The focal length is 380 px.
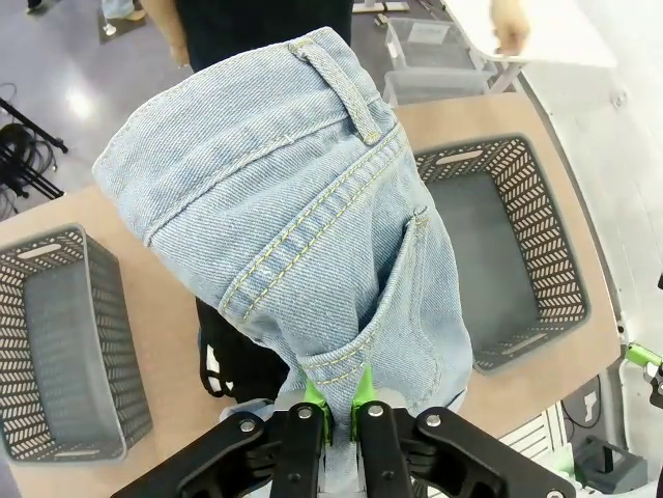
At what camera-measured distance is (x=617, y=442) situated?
4.600 feet

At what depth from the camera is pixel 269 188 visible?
0.106 meters

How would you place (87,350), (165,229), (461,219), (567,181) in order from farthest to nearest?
1. (567,181)
2. (461,219)
3. (87,350)
4. (165,229)

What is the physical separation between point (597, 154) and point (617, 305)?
0.783m

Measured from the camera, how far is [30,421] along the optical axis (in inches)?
15.64

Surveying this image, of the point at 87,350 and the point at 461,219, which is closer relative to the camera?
the point at 87,350

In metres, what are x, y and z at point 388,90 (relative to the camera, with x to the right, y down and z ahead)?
(0.267, -0.711, 1.557)

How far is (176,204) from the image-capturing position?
0.101 metres

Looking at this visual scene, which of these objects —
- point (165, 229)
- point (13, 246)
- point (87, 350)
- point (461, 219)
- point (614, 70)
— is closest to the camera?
point (165, 229)

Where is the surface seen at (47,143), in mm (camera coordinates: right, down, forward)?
(-1384, -522, 1411)

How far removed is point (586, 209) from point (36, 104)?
3.008 meters

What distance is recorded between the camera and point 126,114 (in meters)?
1.511

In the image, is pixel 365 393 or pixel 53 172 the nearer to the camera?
pixel 365 393

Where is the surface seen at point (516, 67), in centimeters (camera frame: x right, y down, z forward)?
(56.3, -54.7, 93.5)

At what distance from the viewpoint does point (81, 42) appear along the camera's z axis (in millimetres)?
1592

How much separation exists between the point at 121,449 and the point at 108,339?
0.140 m

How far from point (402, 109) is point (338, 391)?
60.9 cm

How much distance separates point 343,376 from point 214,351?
37.5 cm

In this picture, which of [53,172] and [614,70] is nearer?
[614,70]

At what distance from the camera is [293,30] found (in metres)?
0.560

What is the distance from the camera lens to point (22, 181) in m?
1.329

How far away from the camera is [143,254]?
524mm

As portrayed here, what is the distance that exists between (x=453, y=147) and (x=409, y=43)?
1627mm
